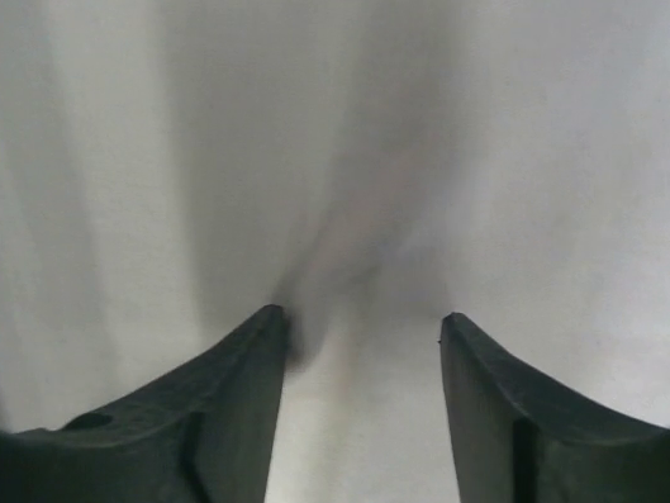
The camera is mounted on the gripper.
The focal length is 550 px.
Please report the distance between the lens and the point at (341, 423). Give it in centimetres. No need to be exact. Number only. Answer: 17
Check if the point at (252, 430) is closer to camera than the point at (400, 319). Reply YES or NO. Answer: YES.
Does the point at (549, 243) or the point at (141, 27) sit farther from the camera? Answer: point at (549, 243)
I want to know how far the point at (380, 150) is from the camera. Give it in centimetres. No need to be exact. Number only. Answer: 13
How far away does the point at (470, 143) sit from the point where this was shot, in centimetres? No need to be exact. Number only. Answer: 14
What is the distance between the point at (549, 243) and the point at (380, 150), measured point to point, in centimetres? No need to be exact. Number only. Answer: 5
